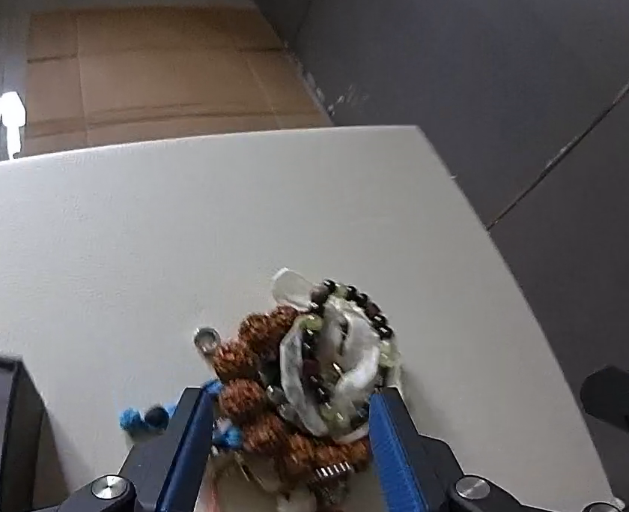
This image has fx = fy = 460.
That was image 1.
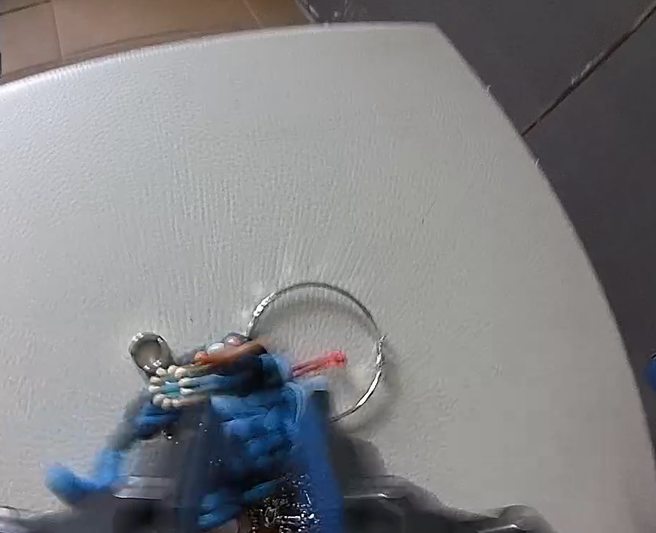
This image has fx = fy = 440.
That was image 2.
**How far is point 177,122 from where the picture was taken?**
roughly 167 millimeters

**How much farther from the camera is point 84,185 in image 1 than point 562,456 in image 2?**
66 millimeters

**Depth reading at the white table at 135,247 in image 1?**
roughly 233 millimeters

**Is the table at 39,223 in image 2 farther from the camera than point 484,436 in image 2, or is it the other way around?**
point 484,436 in image 2

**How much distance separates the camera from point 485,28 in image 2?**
roughly 570 millimeters

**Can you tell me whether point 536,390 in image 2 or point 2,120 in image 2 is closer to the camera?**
point 2,120 in image 2

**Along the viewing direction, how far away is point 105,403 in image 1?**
roughly 185 millimeters

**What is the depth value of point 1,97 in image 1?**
roughly 778 millimeters

